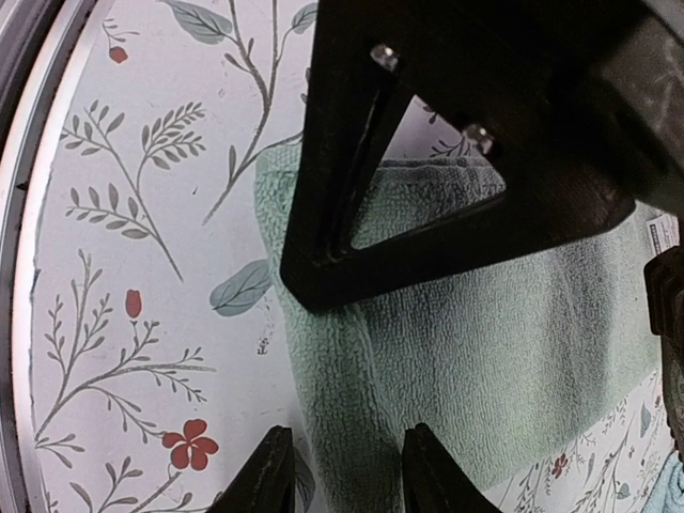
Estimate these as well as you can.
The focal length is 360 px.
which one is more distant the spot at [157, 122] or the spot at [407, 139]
Between the spot at [157, 122] and the spot at [407, 139], the one lying at greater depth is the spot at [407, 139].
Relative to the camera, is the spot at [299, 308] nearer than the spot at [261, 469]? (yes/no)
no
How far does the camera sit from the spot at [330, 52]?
Looking through the camera, the spot at [330, 52] is about 2.4 inches away.
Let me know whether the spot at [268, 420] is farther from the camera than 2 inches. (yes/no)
yes
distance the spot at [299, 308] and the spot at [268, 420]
The spot at [299, 308] and the spot at [268, 420] sit about 1.5 inches from each other.
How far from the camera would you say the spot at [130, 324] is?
The camera is separated from the spot at [130, 324] by 3.8 inches.
